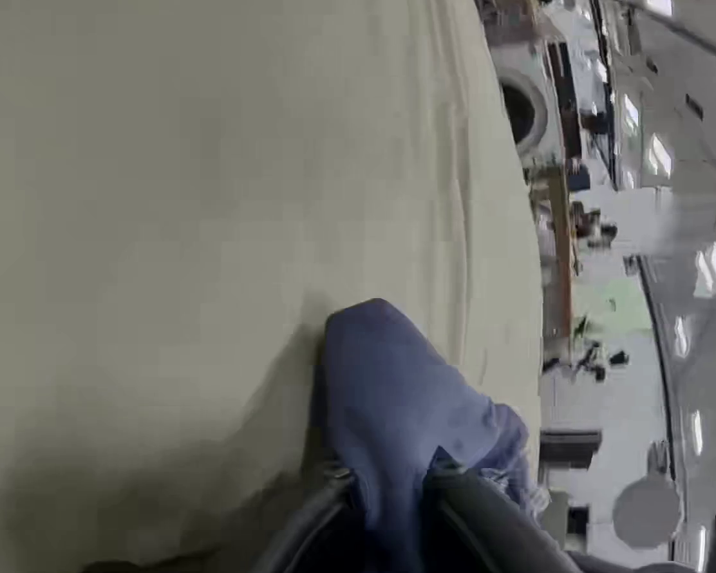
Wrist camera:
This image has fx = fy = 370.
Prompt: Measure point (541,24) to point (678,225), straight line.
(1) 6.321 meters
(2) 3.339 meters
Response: (1) 6.321 meters

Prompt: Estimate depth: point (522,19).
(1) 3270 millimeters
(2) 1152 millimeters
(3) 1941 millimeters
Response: (2) 1152 millimeters

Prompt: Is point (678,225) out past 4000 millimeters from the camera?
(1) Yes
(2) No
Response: (1) Yes

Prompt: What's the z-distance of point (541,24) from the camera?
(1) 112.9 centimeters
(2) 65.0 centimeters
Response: (1) 112.9 centimeters

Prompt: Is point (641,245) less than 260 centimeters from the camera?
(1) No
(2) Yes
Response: (1) No

